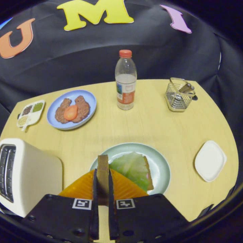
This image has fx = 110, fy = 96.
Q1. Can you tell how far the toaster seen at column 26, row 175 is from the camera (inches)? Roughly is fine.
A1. 4 inches

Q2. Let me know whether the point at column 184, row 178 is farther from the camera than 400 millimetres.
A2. No

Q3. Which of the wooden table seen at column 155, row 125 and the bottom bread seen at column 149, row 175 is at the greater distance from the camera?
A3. The wooden table

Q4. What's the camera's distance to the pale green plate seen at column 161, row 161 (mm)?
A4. 255 millimetres

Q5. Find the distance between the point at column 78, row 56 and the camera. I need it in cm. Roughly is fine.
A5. 45 centimetres

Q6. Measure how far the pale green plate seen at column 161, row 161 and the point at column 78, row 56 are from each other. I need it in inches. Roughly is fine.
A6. 26 inches

